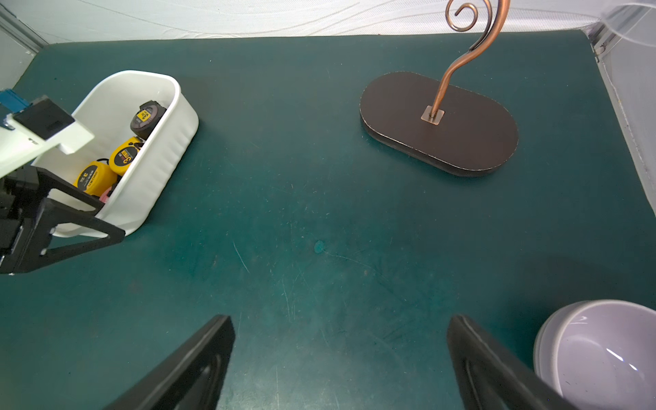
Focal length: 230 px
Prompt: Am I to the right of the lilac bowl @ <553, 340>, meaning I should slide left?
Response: No.

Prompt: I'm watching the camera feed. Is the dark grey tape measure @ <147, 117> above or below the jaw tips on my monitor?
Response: Above.

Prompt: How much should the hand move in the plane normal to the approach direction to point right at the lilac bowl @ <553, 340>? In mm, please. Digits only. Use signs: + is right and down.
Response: [172, 88]

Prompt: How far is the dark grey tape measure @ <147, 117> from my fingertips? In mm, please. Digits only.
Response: 417

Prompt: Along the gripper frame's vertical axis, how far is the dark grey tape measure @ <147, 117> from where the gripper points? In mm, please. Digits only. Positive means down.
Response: -36

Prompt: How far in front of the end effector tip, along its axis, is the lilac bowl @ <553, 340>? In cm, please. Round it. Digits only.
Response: 5

